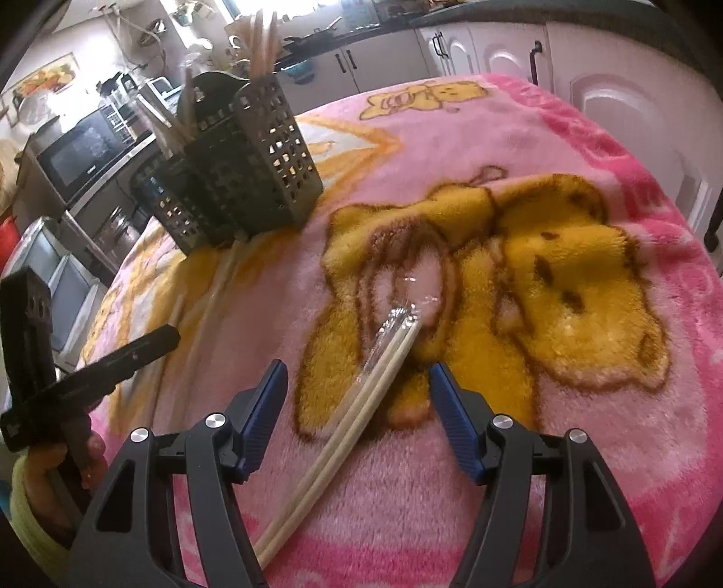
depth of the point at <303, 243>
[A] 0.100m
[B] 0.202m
B
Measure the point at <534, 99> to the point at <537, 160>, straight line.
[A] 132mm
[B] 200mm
B
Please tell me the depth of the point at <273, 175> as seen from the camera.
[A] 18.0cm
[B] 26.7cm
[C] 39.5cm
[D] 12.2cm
A
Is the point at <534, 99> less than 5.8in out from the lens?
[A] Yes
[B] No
B
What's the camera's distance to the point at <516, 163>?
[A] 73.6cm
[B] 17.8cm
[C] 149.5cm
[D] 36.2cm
B
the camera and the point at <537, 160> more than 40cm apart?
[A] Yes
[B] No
B
